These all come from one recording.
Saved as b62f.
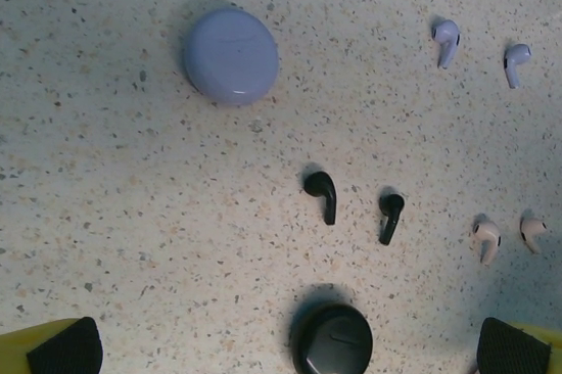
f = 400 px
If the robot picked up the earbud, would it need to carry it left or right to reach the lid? left
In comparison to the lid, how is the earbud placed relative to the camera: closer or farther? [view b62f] farther
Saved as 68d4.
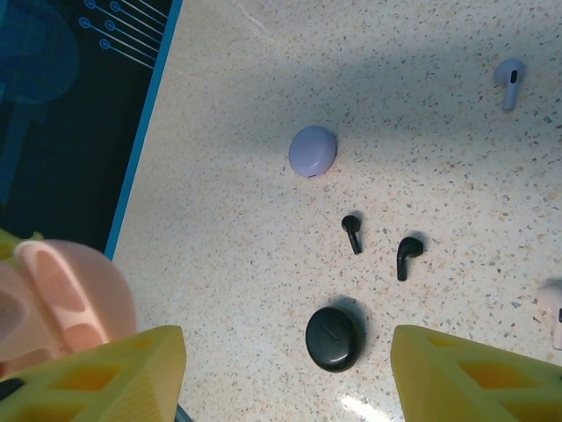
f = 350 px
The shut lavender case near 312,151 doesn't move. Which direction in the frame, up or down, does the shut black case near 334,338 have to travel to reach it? up
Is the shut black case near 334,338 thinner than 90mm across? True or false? true
